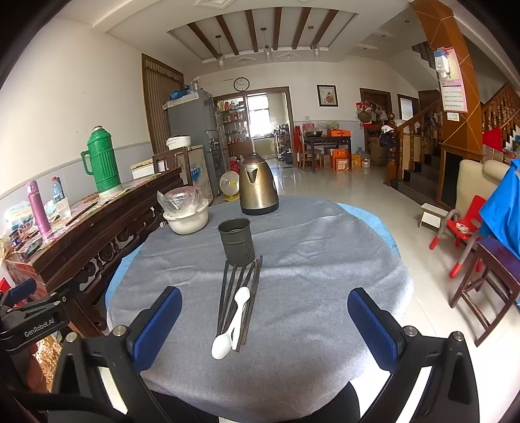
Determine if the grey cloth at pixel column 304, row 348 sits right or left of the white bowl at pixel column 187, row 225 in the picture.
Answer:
Right.
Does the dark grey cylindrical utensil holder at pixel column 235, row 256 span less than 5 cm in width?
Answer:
No.
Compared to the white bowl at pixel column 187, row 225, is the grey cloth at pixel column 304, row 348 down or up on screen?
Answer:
Down.
